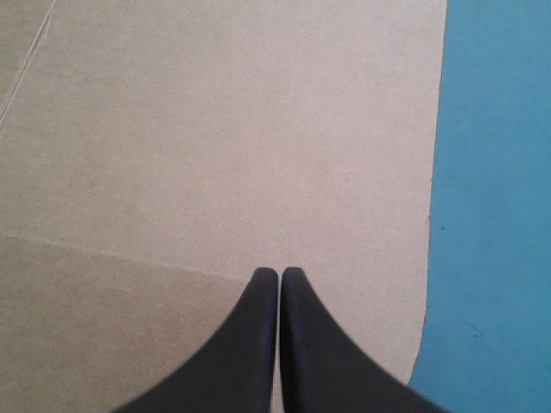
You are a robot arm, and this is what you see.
**Which is closer to the camera if you compare the surface at column 237, row 369 and the surface at column 405, row 124?
[1] the surface at column 237, row 369 [2] the surface at column 405, row 124**
1

**the depth at the strip at column 498, row 171?
[1] 1.398 m [2] 0.283 m [3] 0.821 m [4] 0.482 m**
2

**How far off is the surface at column 461, row 266 from whoever took this picture?
[1] 0.260 m [2] 0.111 m [3] 0.170 m [4] 0.072 m**
1

**Which lies at the greater depth: the surface at column 213, row 375 or the surface at column 494, row 397?
[1] the surface at column 213, row 375 [2] the surface at column 494, row 397**
2

**the depth at the surface at column 483, row 286?
[1] 0.257 m [2] 0.533 m**
1

**How far off is the surface at column 426, row 14 from whoever took this picture?
[1] 0.516 m [2] 0.319 m**
2

